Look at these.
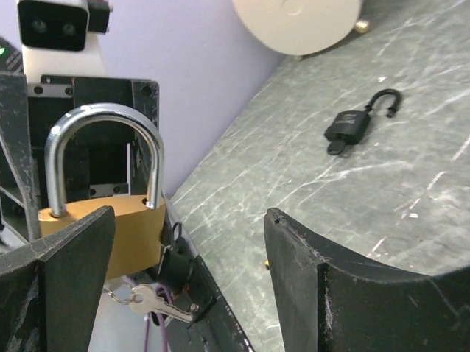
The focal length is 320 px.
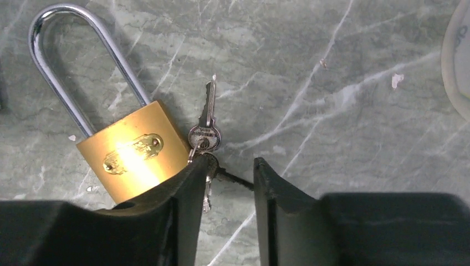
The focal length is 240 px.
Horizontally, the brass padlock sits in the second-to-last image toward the left.
